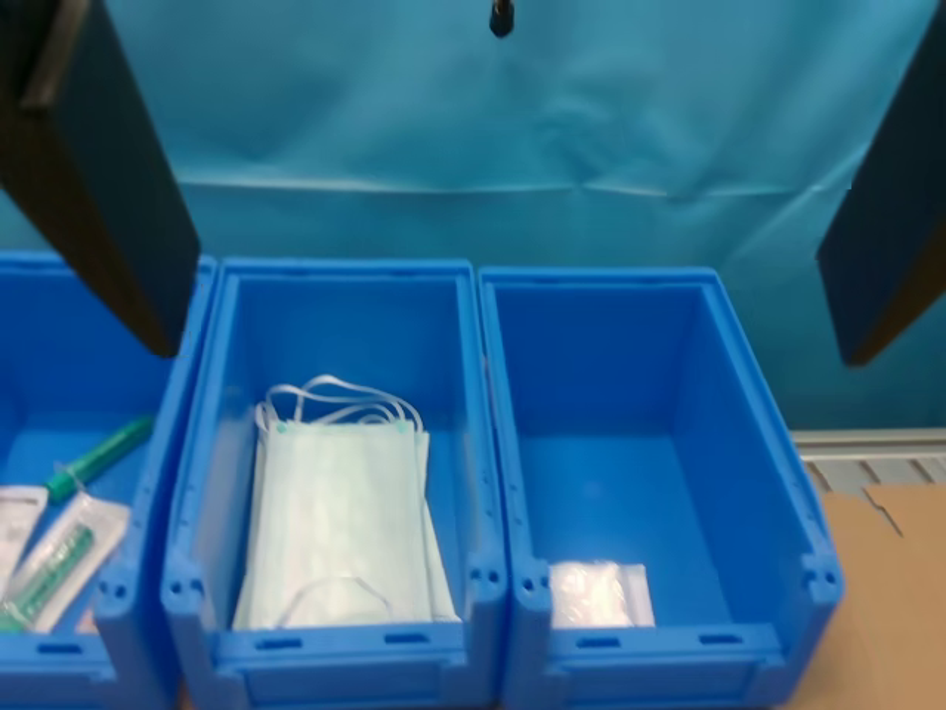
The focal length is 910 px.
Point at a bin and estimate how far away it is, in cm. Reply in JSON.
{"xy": [651, 488], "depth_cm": 60.0}
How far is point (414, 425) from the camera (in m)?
0.613
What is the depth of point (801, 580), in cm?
41.8
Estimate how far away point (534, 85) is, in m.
0.652
